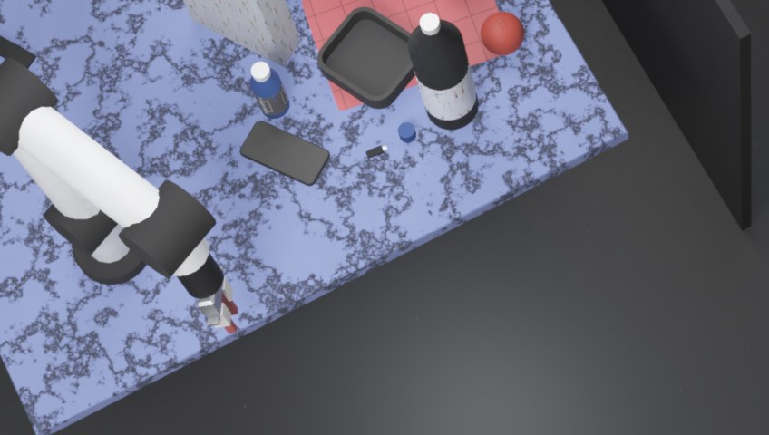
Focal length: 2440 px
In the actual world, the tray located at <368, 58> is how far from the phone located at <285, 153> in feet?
0.7 feet
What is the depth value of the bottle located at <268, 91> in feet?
13.1 feet
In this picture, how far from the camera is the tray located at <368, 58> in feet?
13.4 feet
